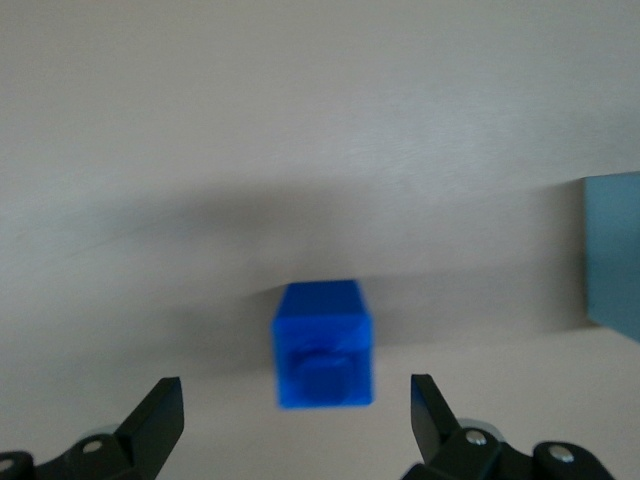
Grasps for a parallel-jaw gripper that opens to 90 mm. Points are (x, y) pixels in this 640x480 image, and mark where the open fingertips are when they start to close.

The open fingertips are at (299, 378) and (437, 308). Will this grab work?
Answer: No

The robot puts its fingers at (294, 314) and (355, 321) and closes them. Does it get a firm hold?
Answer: No

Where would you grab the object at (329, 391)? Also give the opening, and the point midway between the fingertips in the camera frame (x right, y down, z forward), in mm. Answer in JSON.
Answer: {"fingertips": [[258, 348], [388, 343]], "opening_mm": 67, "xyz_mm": [0, 55, 200]}

